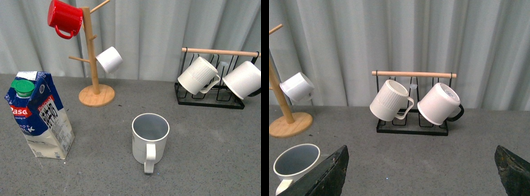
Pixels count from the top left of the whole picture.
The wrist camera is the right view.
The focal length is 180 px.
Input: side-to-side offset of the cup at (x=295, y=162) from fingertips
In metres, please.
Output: Best guess: 0.240 metres left.
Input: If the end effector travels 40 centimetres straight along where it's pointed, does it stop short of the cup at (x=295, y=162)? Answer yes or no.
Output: no
